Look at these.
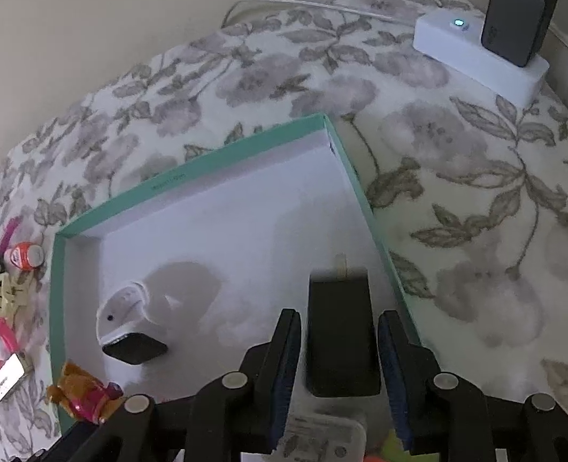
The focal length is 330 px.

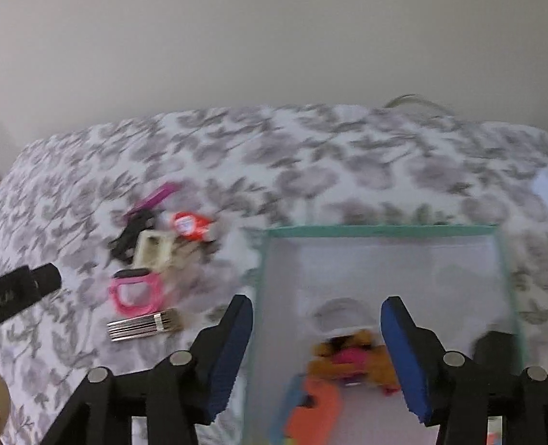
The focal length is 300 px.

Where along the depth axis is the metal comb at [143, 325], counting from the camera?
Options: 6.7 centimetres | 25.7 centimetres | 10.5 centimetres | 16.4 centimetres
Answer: 25.7 centimetres
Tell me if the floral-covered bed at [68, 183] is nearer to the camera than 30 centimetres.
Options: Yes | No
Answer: No
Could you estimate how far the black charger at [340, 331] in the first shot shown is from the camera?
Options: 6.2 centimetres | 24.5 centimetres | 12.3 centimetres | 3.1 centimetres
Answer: 12.3 centimetres
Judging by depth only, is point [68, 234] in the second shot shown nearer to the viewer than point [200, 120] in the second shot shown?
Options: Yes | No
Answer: Yes
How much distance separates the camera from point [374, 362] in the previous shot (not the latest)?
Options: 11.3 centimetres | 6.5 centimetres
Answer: 11.3 centimetres
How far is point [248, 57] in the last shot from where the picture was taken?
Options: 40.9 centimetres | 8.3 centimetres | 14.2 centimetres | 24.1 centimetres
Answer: 40.9 centimetres
